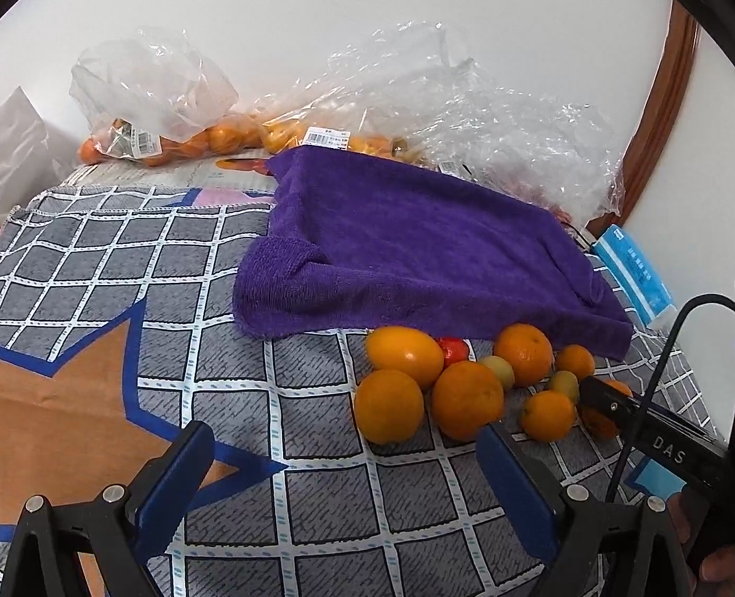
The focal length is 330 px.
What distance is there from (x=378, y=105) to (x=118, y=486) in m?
0.430

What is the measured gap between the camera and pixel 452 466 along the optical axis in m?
0.141

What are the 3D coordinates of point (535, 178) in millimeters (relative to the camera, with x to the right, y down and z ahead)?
(225, -164, 375)

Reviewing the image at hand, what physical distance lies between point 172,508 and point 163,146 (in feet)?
1.095

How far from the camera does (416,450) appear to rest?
14.3 centimetres

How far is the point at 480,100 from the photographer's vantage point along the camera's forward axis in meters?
0.348

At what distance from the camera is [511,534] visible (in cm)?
11.5

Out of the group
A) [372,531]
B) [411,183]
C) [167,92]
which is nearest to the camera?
[372,531]

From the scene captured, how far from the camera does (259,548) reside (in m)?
0.089

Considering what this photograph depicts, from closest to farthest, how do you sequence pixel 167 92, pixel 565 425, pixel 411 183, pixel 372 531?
pixel 372 531 < pixel 565 425 < pixel 167 92 < pixel 411 183

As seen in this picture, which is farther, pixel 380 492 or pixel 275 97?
pixel 275 97

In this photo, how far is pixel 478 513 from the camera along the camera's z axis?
4.80 inches

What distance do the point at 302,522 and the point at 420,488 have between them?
56mm

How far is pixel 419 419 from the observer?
5.36 inches

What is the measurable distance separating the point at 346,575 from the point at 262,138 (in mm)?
423

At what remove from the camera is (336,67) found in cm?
32.0

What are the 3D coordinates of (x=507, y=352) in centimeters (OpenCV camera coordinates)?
(8.8, 3.2, 18.8)

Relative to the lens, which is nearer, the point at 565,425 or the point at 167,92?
the point at 565,425

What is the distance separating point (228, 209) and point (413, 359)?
192mm

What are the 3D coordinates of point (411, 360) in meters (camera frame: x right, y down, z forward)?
(0.022, 0.030, 0.156)

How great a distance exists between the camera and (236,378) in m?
0.141

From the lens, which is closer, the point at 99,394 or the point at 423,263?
the point at 99,394

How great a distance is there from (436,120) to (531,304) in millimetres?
295
